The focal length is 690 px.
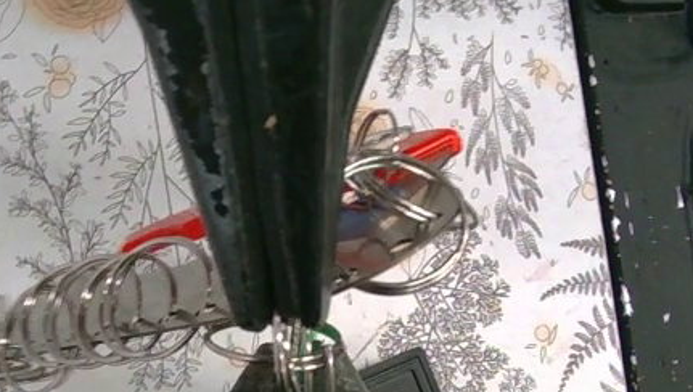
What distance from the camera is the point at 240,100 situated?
70 mm

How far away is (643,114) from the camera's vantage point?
0.353 m

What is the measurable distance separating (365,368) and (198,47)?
23.1 cm

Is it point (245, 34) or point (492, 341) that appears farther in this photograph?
point (492, 341)

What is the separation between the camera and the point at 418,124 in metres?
0.331

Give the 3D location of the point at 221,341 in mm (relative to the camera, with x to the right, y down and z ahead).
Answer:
(-54, 63, 290)

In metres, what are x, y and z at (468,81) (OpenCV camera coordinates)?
(0.058, -0.054, 0.341)

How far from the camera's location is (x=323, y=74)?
0.227 feet

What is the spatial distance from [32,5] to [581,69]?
261mm

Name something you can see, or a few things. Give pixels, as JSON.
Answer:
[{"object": "green key", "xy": [327, 333]}, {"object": "red keyring", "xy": [168, 228]}]

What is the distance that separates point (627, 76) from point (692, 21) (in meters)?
0.037

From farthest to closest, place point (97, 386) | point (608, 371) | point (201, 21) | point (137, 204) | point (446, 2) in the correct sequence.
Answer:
point (446, 2), point (608, 371), point (137, 204), point (97, 386), point (201, 21)

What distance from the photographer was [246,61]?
6.8cm

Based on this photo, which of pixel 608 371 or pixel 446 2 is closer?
pixel 608 371

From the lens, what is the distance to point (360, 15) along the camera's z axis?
0.098 m

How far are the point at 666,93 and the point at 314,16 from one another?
33.5 cm

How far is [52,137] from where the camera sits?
0.297m

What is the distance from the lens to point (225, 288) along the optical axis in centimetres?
8.3
